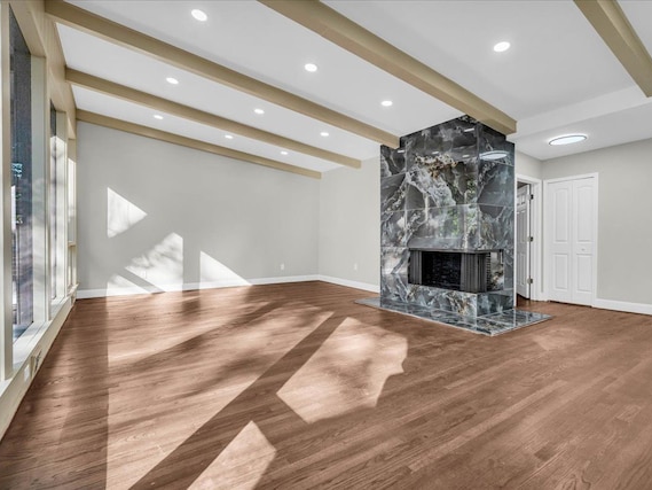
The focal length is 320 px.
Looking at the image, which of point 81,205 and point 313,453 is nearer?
point 313,453

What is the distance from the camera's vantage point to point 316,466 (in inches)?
57.2

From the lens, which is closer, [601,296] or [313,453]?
[313,453]

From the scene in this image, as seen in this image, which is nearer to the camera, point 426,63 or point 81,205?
point 426,63

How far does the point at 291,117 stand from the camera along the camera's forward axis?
4954 mm

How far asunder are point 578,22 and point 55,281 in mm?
6207

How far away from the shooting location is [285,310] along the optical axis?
15.6 ft

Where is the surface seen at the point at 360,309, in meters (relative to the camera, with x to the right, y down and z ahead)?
(0.53, 0.98, 4.87)

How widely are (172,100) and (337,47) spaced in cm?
298

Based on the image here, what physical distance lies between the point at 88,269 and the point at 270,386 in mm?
5055

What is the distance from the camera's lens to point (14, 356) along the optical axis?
7.04 feet

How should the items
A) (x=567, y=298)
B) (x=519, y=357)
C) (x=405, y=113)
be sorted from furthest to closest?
(x=567, y=298)
(x=405, y=113)
(x=519, y=357)

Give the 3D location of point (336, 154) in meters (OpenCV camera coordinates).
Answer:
(0.22, -1.94, 6.78)

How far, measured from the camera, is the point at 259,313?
14.9 ft

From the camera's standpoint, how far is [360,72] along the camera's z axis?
11.6ft

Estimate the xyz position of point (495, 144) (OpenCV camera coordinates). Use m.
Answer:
(2.48, -1.47, 4.60)

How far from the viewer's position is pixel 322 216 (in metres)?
8.31

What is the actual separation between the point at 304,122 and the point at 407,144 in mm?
1816

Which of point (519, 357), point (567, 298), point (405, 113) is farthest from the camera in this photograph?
point (567, 298)

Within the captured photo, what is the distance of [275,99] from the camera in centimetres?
408

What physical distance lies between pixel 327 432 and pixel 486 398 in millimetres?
1120

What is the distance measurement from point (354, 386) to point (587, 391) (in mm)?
1620

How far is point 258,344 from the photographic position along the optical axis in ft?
10.4
